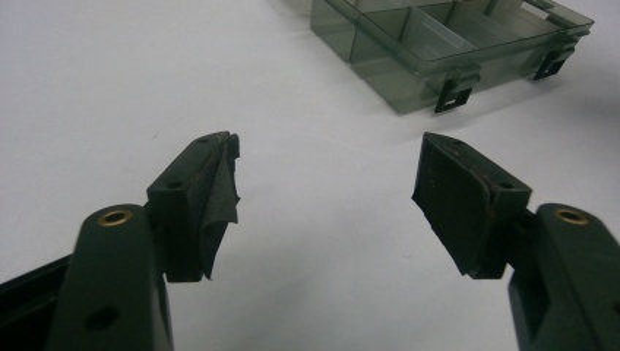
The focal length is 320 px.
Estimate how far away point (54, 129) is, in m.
0.169
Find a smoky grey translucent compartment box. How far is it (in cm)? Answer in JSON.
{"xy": [432, 50], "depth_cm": 22.5}
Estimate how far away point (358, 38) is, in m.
0.220
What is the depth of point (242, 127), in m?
0.188
